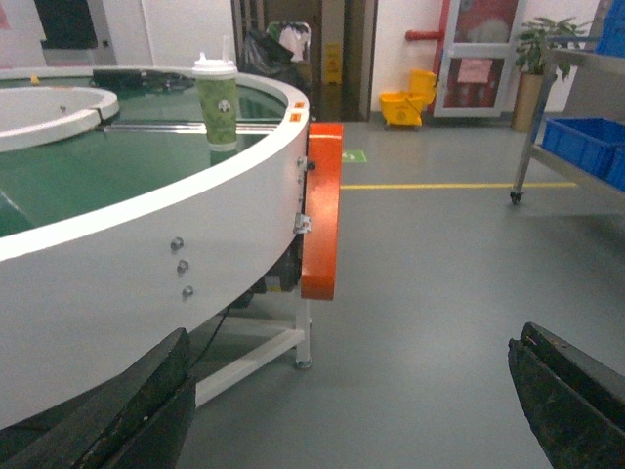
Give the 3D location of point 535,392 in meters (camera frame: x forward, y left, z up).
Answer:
(0.094, -0.051, -0.035)

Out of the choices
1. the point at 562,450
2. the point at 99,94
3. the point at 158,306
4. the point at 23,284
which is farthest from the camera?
the point at 99,94

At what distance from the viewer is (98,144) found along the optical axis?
3.051ft

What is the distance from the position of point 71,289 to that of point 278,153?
43.0 centimetres

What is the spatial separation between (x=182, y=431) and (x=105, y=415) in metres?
0.031

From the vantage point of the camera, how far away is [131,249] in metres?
0.529

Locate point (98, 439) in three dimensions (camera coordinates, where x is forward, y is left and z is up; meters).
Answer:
(0.066, 0.038, -0.033)

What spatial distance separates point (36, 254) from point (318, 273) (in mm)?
609

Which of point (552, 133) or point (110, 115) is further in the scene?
point (552, 133)

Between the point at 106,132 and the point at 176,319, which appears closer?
the point at 176,319

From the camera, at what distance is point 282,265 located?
3.191 feet

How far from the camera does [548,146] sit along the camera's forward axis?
2210mm

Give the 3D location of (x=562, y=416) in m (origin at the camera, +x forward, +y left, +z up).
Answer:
(0.084, -0.052, -0.037)

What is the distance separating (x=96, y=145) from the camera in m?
0.923

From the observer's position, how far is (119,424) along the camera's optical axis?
70mm

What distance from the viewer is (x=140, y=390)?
0.076 m

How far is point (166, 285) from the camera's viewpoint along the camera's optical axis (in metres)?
0.591

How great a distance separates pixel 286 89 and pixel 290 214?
63.6 centimetres

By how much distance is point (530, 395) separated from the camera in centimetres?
9.6

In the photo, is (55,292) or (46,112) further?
(46,112)

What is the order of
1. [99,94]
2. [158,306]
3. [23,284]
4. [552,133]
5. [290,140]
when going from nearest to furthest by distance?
[23,284], [158,306], [290,140], [99,94], [552,133]

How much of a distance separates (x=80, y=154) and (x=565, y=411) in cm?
100.0

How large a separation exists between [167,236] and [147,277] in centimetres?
6.3
